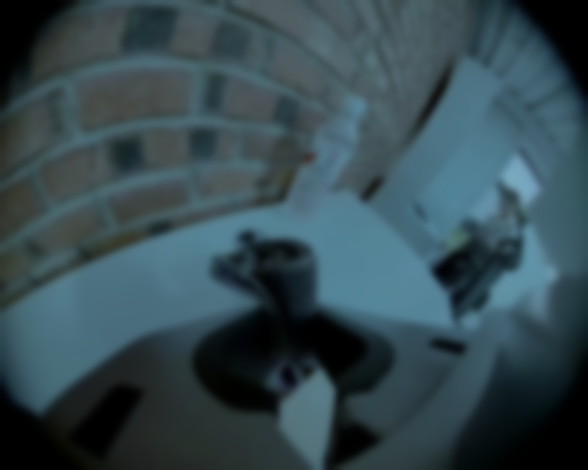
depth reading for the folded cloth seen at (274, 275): 7.3 cm
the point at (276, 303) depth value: 7.9 cm
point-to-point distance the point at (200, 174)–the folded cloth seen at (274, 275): 17.4 cm
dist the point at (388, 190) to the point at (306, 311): 106.0 cm
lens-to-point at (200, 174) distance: 15.9 cm
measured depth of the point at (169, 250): 15.0 cm
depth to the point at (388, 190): 85.2 cm
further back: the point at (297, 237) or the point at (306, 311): the point at (297, 237)
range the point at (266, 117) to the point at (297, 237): 19.5 cm
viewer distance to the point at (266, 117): 15.9 cm
